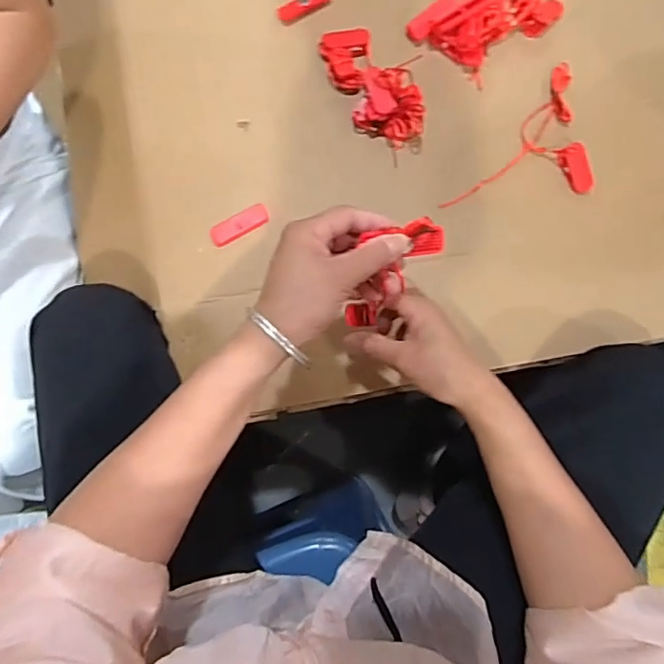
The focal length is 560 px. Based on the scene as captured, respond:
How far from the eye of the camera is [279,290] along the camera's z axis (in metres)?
0.36

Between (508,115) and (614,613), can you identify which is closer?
(614,613)

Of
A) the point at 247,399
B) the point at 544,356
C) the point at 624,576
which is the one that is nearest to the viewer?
the point at 247,399

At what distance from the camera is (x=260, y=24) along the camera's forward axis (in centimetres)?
60.0

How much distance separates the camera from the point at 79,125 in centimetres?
64.1

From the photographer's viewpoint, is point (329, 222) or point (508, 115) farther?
point (508, 115)

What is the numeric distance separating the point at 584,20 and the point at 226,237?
17.52 inches

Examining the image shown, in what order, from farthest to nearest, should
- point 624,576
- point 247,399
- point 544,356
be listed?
point 544,356, point 624,576, point 247,399

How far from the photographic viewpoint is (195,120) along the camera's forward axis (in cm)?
58.6

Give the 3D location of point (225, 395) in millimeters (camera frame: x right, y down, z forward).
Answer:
(-68, 40, 355)

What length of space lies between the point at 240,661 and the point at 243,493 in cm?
61.1

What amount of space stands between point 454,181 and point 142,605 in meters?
0.46

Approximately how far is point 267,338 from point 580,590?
0.919 ft

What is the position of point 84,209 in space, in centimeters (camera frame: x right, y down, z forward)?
(-27.9, -13.8, 63.0)

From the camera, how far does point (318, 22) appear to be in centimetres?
59.5

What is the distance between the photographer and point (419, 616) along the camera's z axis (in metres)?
0.48

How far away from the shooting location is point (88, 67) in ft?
2.11

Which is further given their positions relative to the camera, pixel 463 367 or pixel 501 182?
pixel 501 182

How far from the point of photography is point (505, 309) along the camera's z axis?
0.56m

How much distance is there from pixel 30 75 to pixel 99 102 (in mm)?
132

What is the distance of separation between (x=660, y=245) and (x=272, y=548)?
0.51 meters

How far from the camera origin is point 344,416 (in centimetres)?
95.8

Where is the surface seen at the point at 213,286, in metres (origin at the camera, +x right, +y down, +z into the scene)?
(-0.119, -0.045, 0.561)
